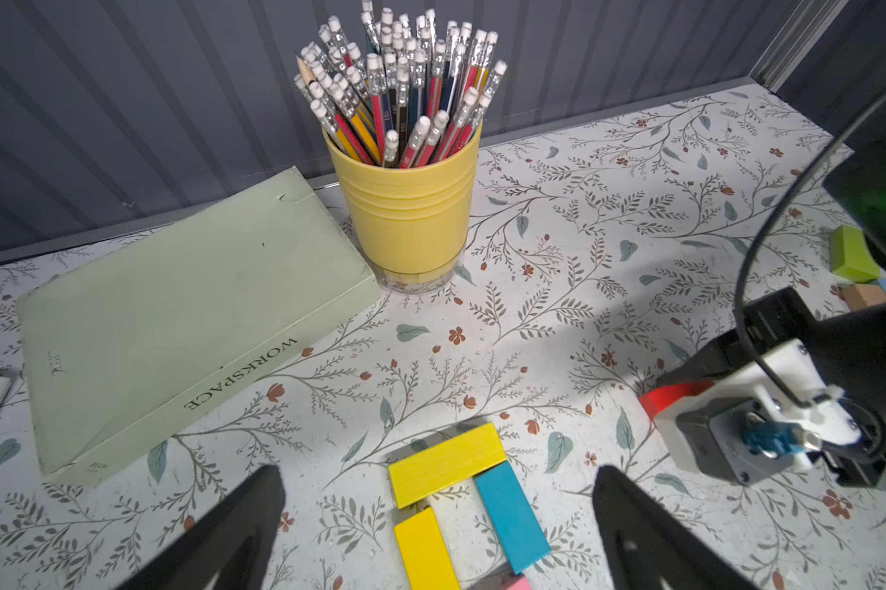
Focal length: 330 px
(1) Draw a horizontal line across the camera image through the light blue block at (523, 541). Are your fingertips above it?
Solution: yes
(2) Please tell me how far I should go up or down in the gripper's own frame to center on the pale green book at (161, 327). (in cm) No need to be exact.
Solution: 7 cm down
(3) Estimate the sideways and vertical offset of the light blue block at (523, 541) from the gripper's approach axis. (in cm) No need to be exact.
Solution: 6 cm to the right, then 16 cm down
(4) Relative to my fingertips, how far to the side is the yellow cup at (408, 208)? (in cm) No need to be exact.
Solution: 2 cm to the left
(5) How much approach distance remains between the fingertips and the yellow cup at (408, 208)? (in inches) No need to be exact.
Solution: 7 in
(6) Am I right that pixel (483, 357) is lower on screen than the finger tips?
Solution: no
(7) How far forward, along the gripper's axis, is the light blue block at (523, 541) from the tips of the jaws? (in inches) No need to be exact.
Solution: 3 in
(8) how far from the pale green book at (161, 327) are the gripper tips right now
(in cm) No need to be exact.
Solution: 30 cm
